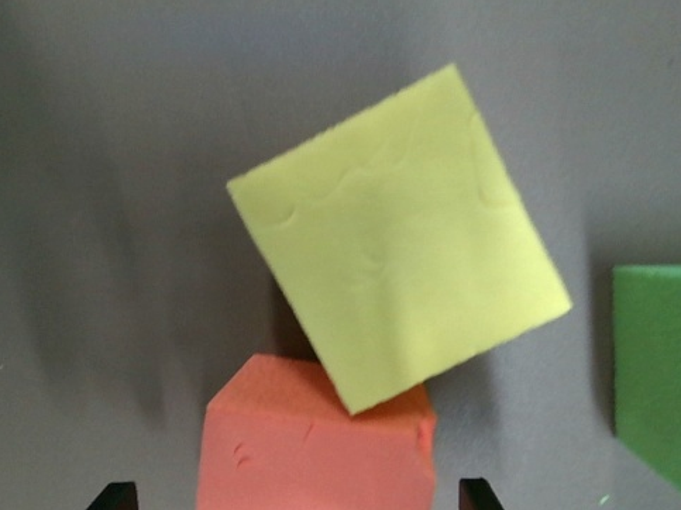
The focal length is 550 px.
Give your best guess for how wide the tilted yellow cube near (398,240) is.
Around 0.057 metres
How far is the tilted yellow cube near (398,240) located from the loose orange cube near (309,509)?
Around 0.067 metres
